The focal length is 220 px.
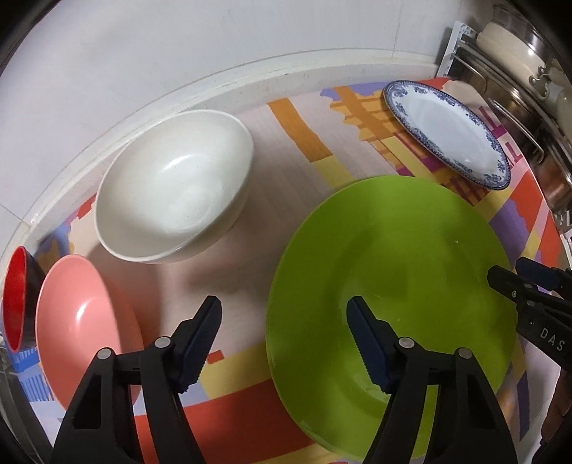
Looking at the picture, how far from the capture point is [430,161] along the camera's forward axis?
0.18 metres

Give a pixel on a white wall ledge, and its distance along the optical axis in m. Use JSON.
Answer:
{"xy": [178, 92], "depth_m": 0.157}

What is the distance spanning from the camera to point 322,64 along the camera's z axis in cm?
18.6

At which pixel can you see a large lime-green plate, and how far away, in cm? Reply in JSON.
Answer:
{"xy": [393, 257], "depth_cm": 14.1}

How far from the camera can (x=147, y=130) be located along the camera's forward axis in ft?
0.45

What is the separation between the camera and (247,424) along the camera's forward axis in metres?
0.11

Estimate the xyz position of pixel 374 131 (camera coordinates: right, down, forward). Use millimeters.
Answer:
(94, -115, 192)

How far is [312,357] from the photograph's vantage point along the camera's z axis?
0.11 m

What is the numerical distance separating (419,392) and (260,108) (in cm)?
24.7

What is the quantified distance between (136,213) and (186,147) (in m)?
0.07

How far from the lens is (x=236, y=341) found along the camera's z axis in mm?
129

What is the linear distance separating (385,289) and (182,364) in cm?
12.7

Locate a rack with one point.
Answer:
(527, 93)

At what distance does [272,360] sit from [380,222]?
0.376ft

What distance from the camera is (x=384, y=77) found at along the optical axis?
220 mm

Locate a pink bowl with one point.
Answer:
(79, 314)

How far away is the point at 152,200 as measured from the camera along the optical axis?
0.16 metres

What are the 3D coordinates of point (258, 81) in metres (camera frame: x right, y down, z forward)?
(-0.025, -0.163, 0.176)

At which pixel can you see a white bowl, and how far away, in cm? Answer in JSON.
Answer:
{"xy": [171, 186], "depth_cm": 16.9}

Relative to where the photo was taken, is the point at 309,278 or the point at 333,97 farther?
the point at 333,97

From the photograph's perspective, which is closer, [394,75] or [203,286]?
[203,286]

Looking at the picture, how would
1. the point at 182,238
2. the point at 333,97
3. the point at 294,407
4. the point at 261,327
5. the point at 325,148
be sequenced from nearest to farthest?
the point at 294,407 → the point at 261,327 → the point at 182,238 → the point at 325,148 → the point at 333,97

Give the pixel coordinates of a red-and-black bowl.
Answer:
(15, 303)
